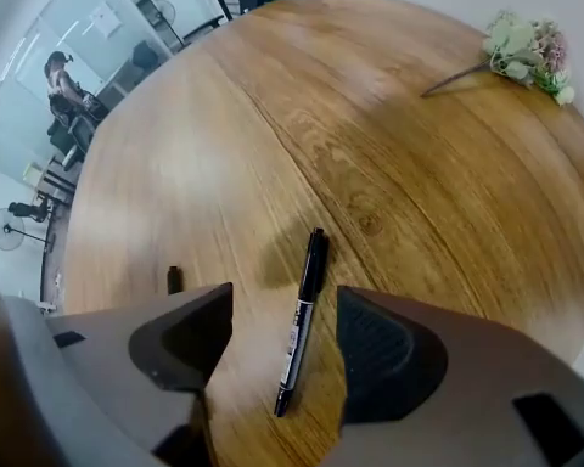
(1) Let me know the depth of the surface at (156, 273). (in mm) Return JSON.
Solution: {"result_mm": 172}
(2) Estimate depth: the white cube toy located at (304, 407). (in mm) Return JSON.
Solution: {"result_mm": null}
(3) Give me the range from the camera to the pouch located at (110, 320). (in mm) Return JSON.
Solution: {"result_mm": null}
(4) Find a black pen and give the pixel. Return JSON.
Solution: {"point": [302, 318]}
